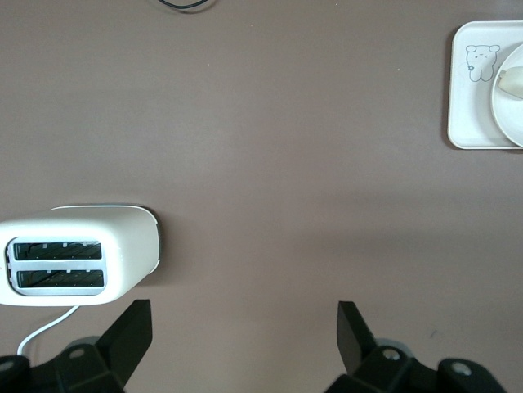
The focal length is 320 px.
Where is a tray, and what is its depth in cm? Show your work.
Position in the image: (491, 41)
Endpoints: (484, 148), (485, 21)
Size in pixels = sqrt((485 - 484)**2 + (148 - 21)**2) = 127 px
True size ~ 22.1 cm
Distance = focal length * true size / size in pixels = 320 * 22.1 / 127 = 55.7 cm
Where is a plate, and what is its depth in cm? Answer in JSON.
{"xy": [507, 106], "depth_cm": 56.1}
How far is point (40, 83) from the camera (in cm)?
57.1
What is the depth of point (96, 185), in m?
0.587
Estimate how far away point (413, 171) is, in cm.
58.0
